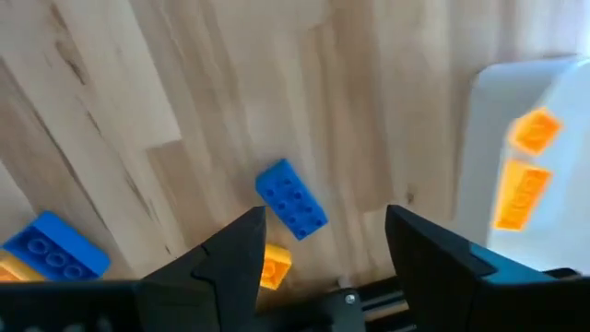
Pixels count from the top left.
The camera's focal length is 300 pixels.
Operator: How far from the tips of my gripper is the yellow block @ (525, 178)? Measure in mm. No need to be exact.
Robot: 254 millimeters.
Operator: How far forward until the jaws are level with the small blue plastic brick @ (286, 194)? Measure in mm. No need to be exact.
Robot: 127 millimeters.
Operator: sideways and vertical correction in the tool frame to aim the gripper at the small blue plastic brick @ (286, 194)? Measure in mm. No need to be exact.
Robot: Left by 22 millimeters / down by 53 millimeters.
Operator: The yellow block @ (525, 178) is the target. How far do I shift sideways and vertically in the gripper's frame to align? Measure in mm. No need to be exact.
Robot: Right by 196 millimeters / down by 50 millimeters.
